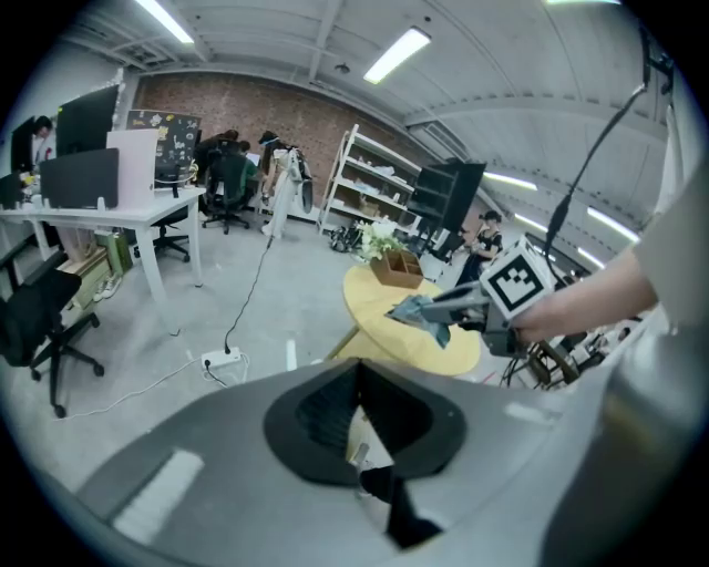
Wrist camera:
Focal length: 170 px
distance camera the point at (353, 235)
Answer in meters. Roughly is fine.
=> 2.8 m
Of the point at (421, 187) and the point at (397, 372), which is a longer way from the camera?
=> the point at (421, 187)
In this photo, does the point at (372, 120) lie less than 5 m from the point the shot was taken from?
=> yes
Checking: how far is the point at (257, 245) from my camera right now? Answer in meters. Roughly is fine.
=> 1.9 m
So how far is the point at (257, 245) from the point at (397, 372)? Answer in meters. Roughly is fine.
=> 2.3 m
